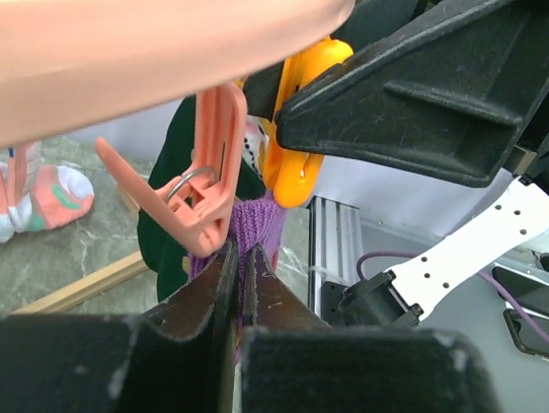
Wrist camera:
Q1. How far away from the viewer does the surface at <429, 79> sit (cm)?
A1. Around 12.1 centimetres.

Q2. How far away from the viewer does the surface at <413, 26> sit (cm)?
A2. Around 11.1 centimetres.

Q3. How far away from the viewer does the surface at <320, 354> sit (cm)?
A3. Around 3.2 centimetres.

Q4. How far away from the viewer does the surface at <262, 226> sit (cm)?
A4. Around 14.0 centimetres.

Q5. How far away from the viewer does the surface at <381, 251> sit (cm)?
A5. Around 71.8 centimetres.

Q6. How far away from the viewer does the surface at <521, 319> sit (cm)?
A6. Around 71.0 centimetres.

